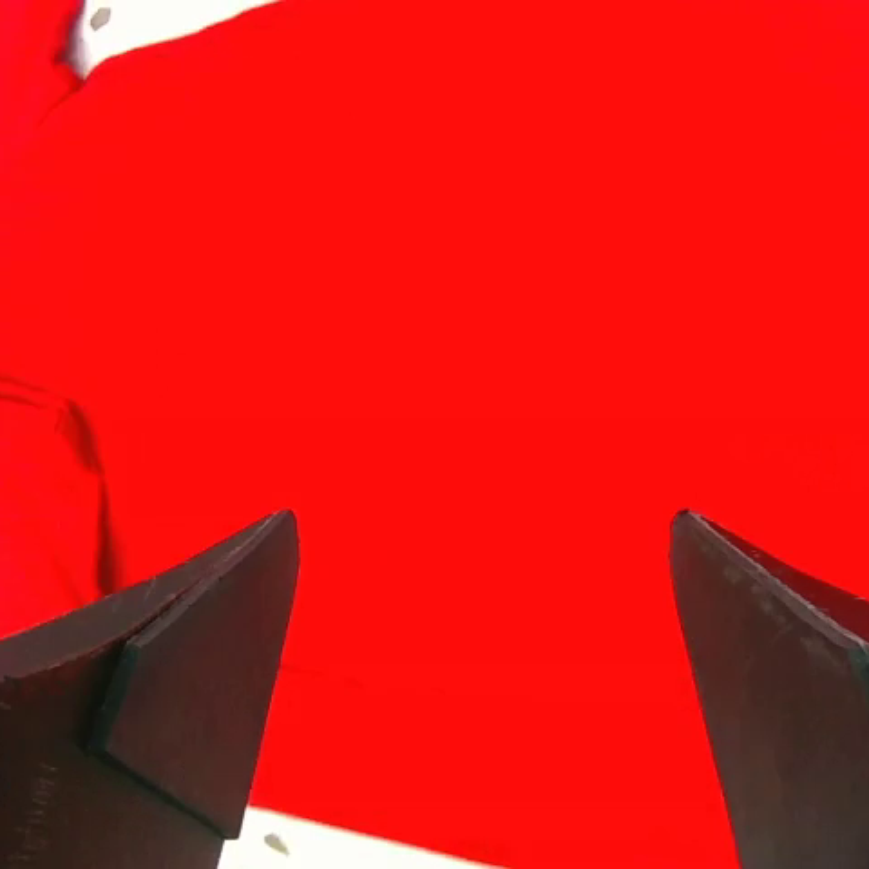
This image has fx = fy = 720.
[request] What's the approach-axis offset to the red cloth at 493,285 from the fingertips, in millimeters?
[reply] 134
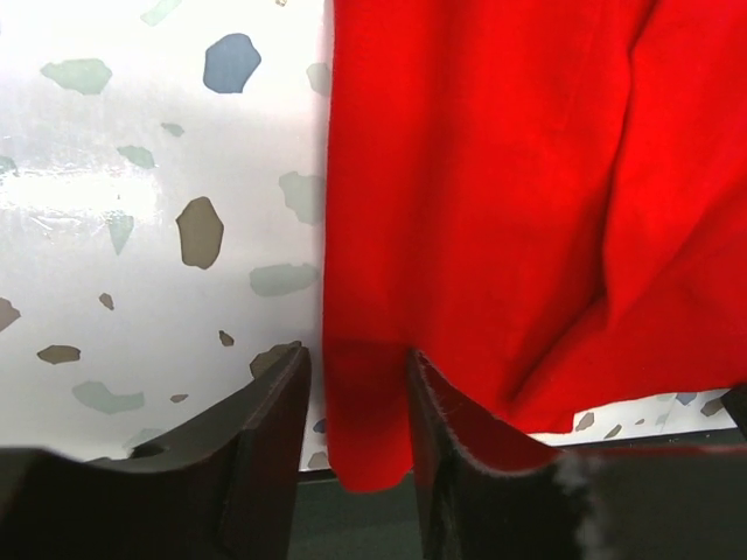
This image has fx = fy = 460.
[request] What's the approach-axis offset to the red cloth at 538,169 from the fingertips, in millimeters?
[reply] 42
